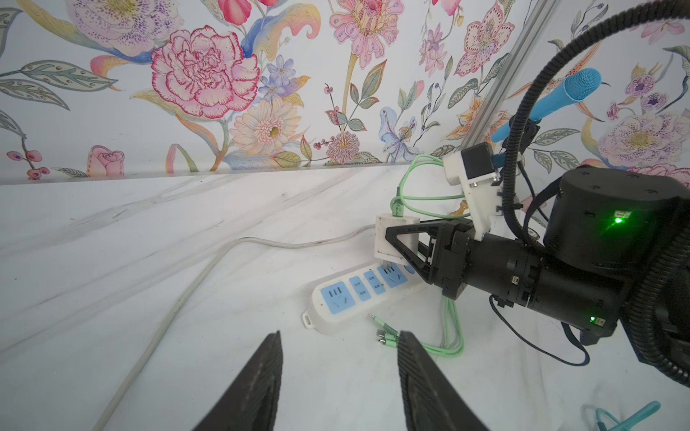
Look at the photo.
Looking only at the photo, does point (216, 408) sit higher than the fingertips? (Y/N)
N
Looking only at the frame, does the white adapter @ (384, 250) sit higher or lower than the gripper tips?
higher
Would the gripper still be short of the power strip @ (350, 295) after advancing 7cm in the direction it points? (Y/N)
Y
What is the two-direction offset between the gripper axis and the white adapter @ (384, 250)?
right: 5.6cm / down: 9.7cm
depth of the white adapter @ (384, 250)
~31.4cm
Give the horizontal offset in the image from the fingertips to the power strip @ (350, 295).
right: 1.1cm
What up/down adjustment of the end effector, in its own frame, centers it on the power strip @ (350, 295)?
down: 13.6cm
